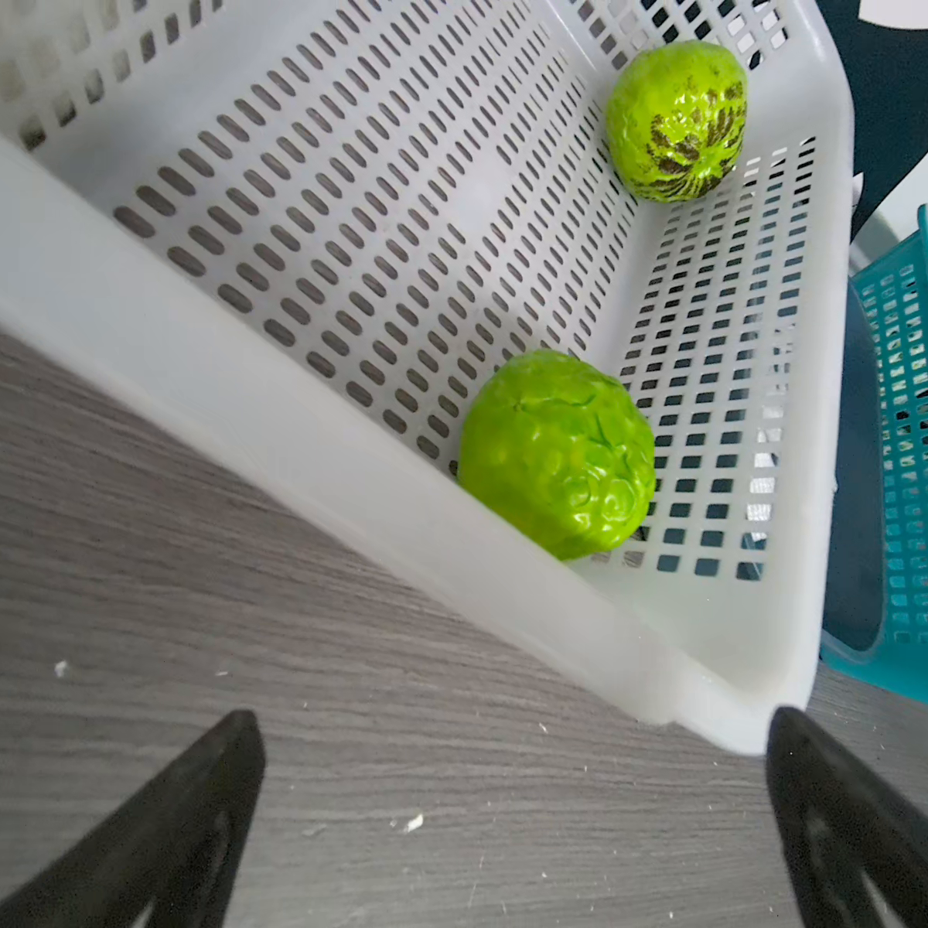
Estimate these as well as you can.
Operator: how far left or right do the fingers have to go to be in line with the bare green custard apple at 678,101
In centimetres, please. Leave out the unit. Use signs: + is right.
Robot: 8.8
Operator: Hey, is the hand aimed at the white basket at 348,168 to within about 4 cm? Write 1 for yes and 0 for no.
Robot: 0
Operator: Project the fingertip-to-white basket vector onto the approach axis: how long is it, in centimetres? Leave out the unit.
Robot: 16.6
Operator: tcp to the bare green custard apple at 678,101 along the approach axis, how far
In centimetres, please. Leave out the unit.
Robot: 24.2
